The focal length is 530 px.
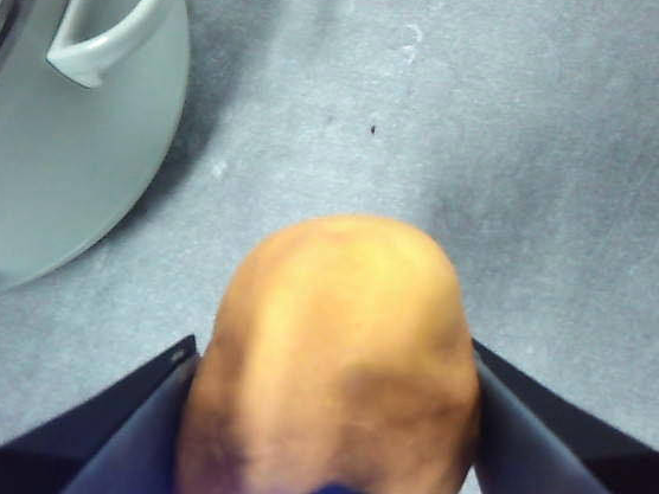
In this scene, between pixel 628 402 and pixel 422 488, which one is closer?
pixel 422 488

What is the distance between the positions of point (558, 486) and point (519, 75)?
23.8 cm

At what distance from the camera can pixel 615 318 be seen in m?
0.261

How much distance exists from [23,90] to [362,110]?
0.543 feet

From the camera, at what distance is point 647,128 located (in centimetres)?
27.0

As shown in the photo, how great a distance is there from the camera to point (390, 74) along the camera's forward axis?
0.957 ft

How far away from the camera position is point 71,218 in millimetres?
241

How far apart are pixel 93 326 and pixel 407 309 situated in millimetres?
245

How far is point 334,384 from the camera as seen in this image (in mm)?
90

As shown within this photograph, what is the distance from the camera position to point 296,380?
0.091m

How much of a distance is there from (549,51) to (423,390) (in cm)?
24.6

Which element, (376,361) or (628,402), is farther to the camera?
(628,402)

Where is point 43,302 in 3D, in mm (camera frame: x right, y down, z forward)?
(-159, 31, 299)

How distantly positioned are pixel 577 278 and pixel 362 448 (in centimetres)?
21.1

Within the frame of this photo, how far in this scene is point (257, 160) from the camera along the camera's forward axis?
295 mm

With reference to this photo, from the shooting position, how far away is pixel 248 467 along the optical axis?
0.299 feet

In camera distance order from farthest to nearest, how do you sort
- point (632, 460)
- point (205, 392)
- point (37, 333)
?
point (37, 333) > point (205, 392) > point (632, 460)

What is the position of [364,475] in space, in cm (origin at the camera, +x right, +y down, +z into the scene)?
(0.6, 3.8, 9.0)

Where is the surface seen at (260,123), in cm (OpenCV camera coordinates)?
(-3.9, -6.9, 29.7)

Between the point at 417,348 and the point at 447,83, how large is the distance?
223 millimetres

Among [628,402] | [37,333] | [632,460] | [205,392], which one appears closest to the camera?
[632,460]

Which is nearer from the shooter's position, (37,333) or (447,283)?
(447,283)

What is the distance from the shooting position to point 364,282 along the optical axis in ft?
0.320
